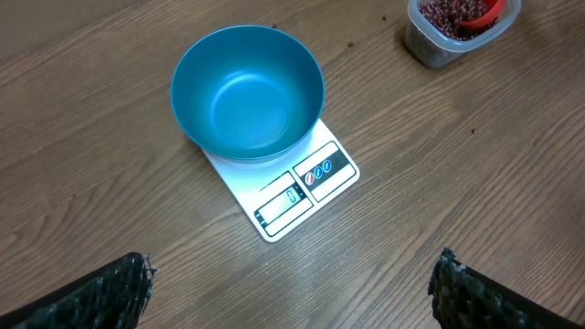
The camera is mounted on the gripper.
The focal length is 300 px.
- Are you pointing at the blue bowl at (249, 83) closely enough that the miss is under 0.028 m? (yes/no)
- No.
- Measure the gap from the fingertips to the white scale at (283, 187).
- 0.280 m, roughly.
- Distance from the jaw tips to the blue bowl at (249, 83) along the approach axis?
- Around 0.330 m to go.
